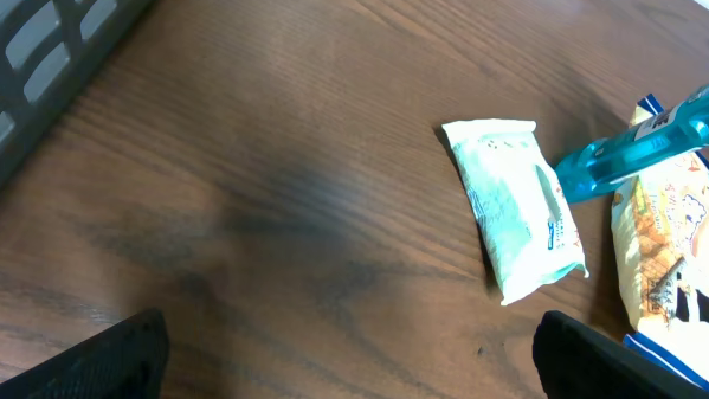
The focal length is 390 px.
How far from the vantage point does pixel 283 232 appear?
0.680ft

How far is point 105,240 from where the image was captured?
0.563ft

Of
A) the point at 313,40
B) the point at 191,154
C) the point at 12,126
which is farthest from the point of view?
the point at 313,40

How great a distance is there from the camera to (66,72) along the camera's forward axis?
6.25 inches

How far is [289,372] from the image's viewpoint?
186mm

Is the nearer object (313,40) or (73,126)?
(73,126)

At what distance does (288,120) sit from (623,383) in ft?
0.66

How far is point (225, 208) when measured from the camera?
199 millimetres

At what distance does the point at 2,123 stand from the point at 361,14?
23.1 centimetres

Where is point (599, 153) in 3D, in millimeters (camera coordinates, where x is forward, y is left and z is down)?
(270, -172, -32)

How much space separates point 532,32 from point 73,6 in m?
0.37

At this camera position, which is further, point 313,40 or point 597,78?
point 597,78

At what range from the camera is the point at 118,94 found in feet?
0.64

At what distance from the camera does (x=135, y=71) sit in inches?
7.96

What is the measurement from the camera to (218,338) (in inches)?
7.02

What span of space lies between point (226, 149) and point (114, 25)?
0.257ft

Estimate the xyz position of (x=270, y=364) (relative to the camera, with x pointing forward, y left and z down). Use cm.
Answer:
(18.4, 4.1, 7.9)

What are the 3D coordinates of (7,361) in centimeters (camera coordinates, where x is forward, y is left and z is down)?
(14.6, 13.5, 6.3)

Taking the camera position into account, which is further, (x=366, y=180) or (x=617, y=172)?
(x=617, y=172)

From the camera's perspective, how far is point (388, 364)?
0.680 ft

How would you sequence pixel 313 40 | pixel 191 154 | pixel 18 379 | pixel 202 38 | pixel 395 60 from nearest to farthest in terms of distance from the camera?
pixel 18 379, pixel 191 154, pixel 202 38, pixel 313 40, pixel 395 60

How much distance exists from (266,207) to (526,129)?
19.1 cm

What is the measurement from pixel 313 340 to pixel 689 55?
1.939 feet
